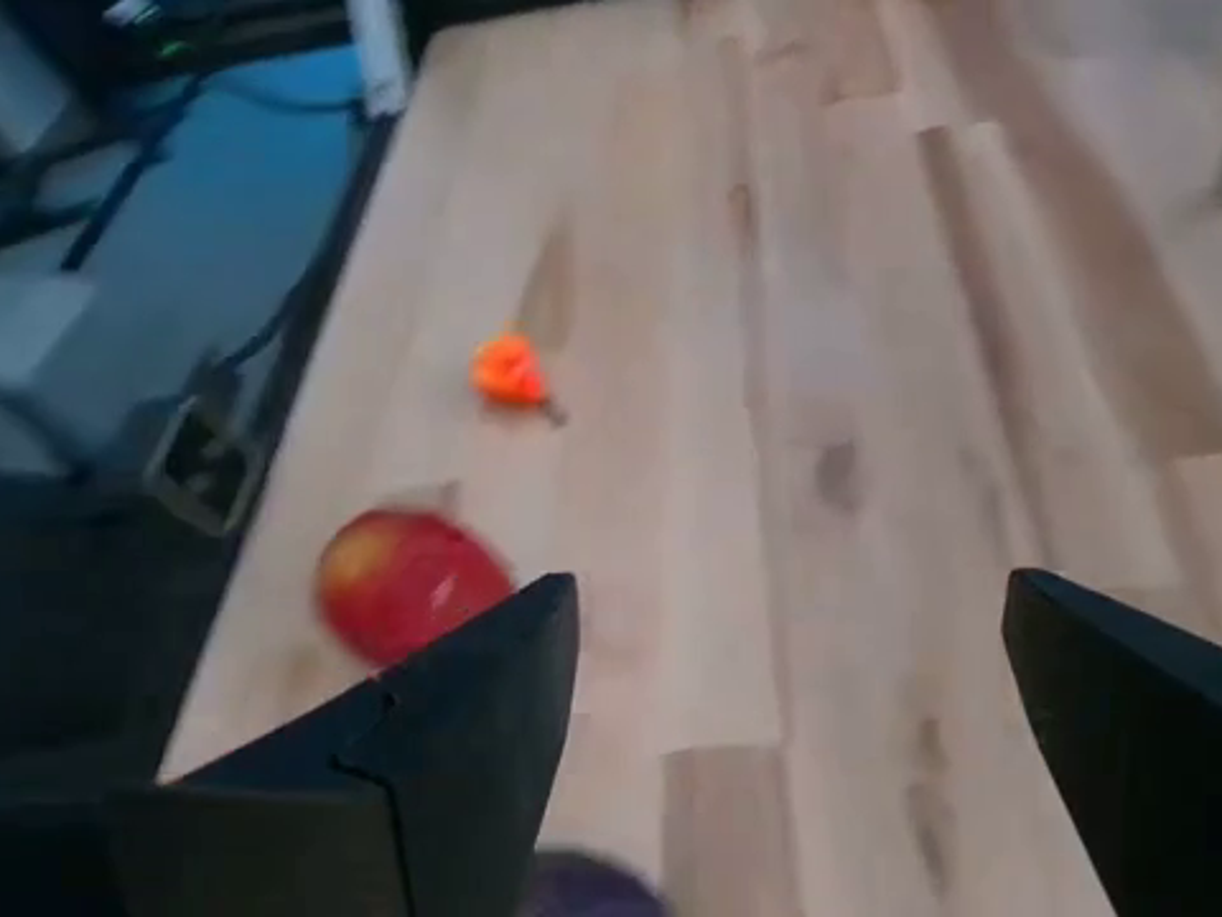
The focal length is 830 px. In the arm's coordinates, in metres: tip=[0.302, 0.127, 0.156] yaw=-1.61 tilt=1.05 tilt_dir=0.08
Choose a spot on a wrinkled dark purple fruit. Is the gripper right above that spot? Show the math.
Wrinkled dark purple fruit: at (563, 869)
Going straight down, the gripper lands at: (888, 883)
Offset right in the image ≈ -0.098 m
Offset up in the image ≈ 0.007 m
Image right, in the arm's axes = (cos(yaw), sin(yaw)) = (cos(-1.61), sin(-1.61)) = (-0.039, -0.999)
Image up, in the arm's axes = (-sin(yaw), cos(yaw)) = (0.999, -0.039)
Move = offset right × image right + offset up × image up = -0.098 × (-0.039, -0.999) + 0.007 × (0.999, -0.039) = (0.011, 0.098) m
Target = tip + move = (0.302, 0.127) + (0.011, 0.098) = (0.313, 0.225) m
Length of the move = √(0.011² + 0.098²) = 0.099 m
Lined up (within 0.02 m)? 0.099 ≥ 0.02, so no
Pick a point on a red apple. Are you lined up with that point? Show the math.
Red apple: at (411, 576)
Going straight down, the gripper lands at: (888, 883)
Offset right in the image ≈ -0.135 m
Offset up in the image ≈ 0.080 m
Image right, in the arm's axes = (cos(yaw), sin(yaw)) = (cos(-1.61), sin(-1.61)) = (-0.039, -0.999)
Image up, in the arm's axes = (-sin(yaw), cos(yaw)) = (0.999, -0.039)
Move = offset right × image right + offset up × image up = -0.135 × (-0.039, -0.999) + 0.080 × (0.999, -0.039) = (0.085, 0.132) m
Target = tip + move = (0.302, 0.127) + (0.085, 0.132) = (0.387, 0.259) m
Length of the move = √(0.085² + 0.132²) = 0.157 m
Lined up (within 0.02 m)? 0.157 ≥ 0.02, so no
